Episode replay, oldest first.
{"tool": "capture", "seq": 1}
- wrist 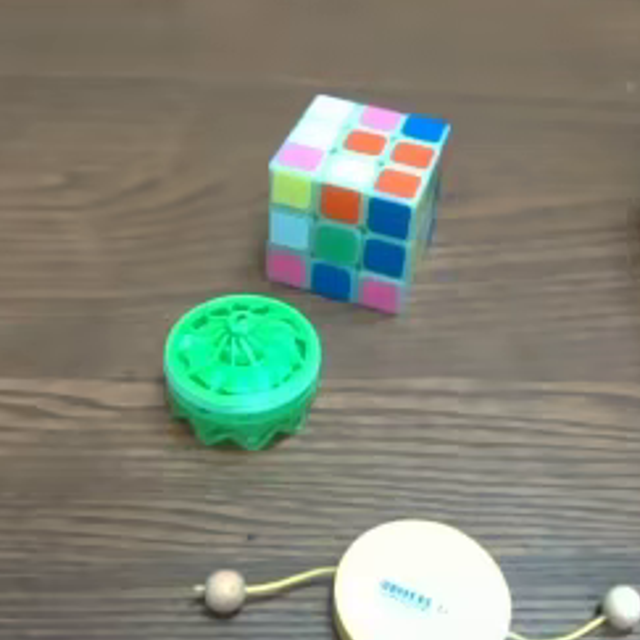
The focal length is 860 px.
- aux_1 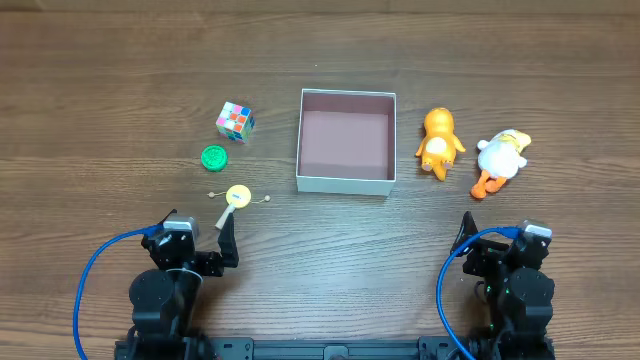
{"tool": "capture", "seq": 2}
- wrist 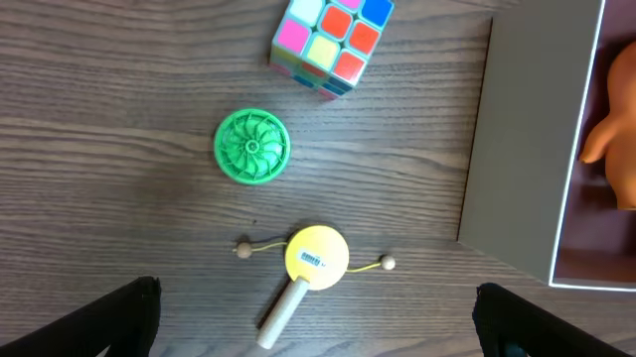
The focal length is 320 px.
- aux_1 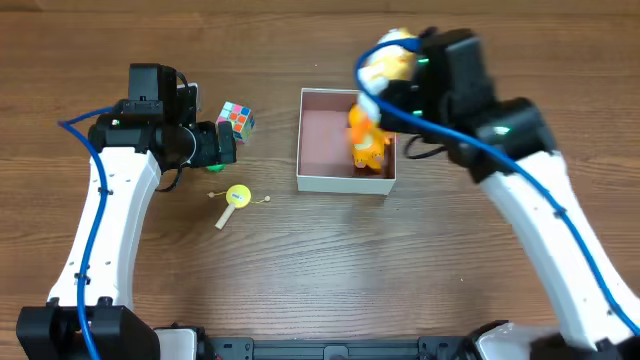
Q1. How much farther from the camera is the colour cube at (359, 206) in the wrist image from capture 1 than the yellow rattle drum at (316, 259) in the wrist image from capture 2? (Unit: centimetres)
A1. 5.9 cm

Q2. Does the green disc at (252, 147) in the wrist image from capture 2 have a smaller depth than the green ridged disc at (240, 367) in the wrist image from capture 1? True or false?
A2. true

